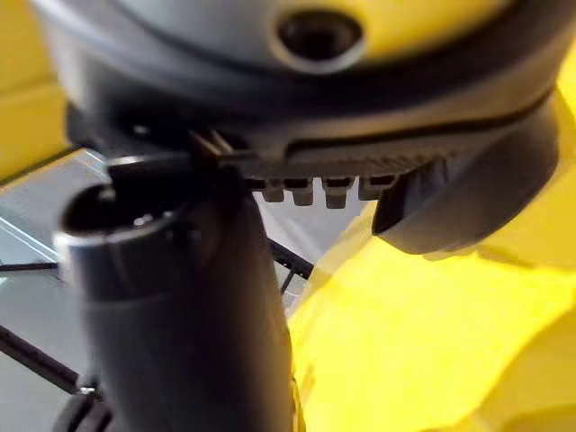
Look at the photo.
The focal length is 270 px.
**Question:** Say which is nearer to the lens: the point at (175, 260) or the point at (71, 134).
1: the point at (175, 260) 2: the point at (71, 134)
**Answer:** 1

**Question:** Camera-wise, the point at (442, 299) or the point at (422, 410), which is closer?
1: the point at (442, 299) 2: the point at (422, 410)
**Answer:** 2

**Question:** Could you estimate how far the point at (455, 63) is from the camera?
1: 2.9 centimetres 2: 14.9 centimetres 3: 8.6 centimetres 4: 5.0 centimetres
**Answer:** 4

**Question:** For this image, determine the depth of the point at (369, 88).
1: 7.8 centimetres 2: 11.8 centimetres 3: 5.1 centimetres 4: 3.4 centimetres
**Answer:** 3

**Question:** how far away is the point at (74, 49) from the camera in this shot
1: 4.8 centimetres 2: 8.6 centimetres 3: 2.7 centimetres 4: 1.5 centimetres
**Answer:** 1

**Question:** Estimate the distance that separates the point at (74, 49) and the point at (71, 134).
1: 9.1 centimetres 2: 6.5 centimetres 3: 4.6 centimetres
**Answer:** 3

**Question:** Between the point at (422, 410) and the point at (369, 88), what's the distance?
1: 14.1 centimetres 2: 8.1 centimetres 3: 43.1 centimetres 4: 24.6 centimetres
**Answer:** 1

